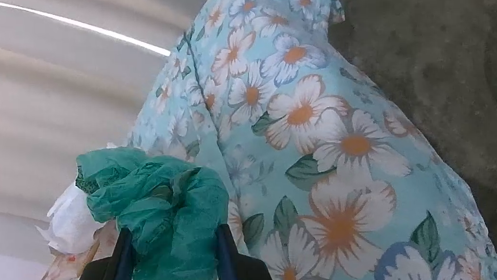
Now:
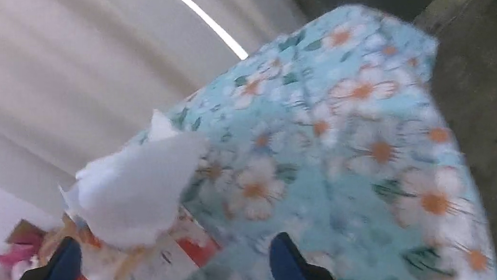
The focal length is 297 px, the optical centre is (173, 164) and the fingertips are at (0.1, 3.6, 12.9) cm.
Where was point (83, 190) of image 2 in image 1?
[55, 223]
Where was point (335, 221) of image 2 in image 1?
[231, 170]
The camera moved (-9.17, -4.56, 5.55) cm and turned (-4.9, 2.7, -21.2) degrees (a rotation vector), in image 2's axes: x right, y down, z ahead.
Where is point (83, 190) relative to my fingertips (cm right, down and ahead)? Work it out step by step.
Same point in image 1: (55, 223)
Lens distortion: too large to triangulate
Estimated depth ≈ 28.4 cm
Right of the camera ≈ -8.9 cm
Down from the camera ≈ 2.5 cm
From the fingertips = (right, down, depth) - fingertips = (-8.9, 2.5, 28.4) - (0.1, 3.6, 12.9) = (-9.0, -1.1, 15.5) cm
Between the fingers? no
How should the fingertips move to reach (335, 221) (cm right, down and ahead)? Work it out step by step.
Same point in image 1: (231, 170)
Lens distortion: too large to triangulate
Estimated depth ≈ 20.9 cm
Right of the camera ≈ 13.0 cm
Down from the camera ≈ 4.6 cm
From the fingertips = (right, down, depth) - fingertips = (13.0, 4.6, 20.9) - (0.1, 3.6, 12.9) = (12.9, 1.0, 8.0) cm
Between the fingers? no
